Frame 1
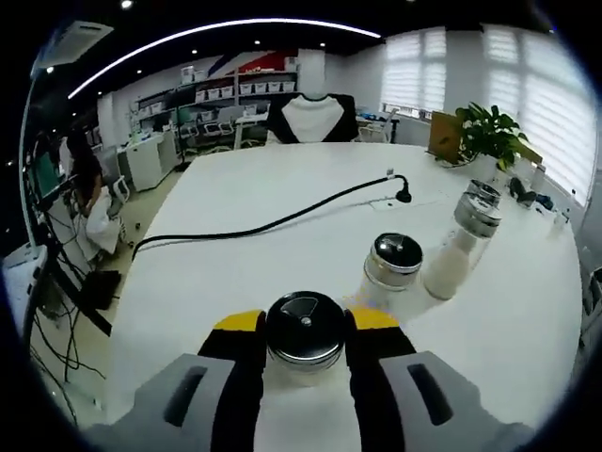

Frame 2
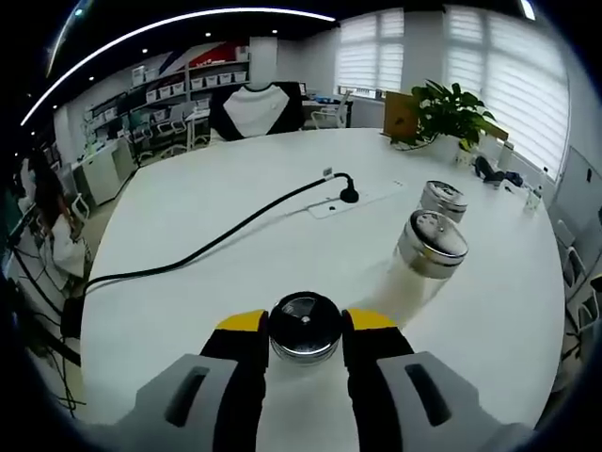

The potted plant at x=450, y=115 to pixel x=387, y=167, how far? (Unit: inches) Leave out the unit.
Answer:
16.0
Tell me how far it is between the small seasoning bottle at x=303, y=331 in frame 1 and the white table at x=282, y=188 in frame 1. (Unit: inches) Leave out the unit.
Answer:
14.4
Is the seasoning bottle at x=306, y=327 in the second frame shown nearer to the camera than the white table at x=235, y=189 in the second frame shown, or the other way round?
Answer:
seasoning bottle
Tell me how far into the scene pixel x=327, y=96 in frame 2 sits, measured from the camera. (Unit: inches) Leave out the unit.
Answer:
126.9
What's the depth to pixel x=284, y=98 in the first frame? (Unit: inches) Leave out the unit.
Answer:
35.3
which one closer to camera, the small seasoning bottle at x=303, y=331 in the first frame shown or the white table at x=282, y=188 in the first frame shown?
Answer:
small seasoning bottle
